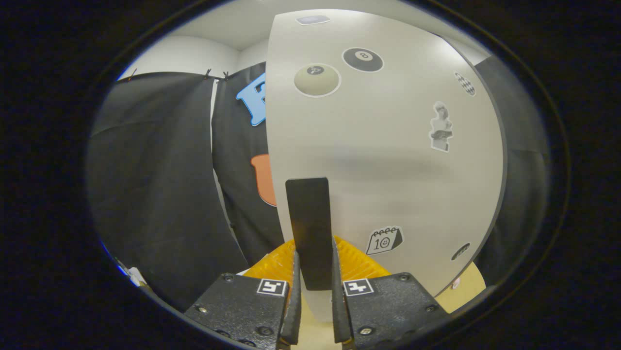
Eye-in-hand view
**The spot at pixel (347, 223) and the dark handle at (309, 228): which is further from the camera?
Options: the spot at pixel (347, 223) | the dark handle at (309, 228)**
the spot at pixel (347, 223)

**If I'm looking through this camera, how far away is the calendar sticker at (384, 240)?
Options: 15 cm | 10 cm**
15 cm

**What's the distance to the shoe cabinet door at (388, 160) from the camera position?
Options: 14 cm | 30 cm**
14 cm

**Does the camera see the spot at pixel (277, 242) from a shorter distance than the spot at pixel (188, 210)?
Options: No | Yes**
No

**What's the camera depth reading for the spot at pixel (266, 288)?
Options: 12 cm | 3 cm | 6 cm | 24 cm**
6 cm

**Quick one: depth of the spot at pixel (264, 181)?
Options: 148 cm | 53 cm | 88 cm**
88 cm

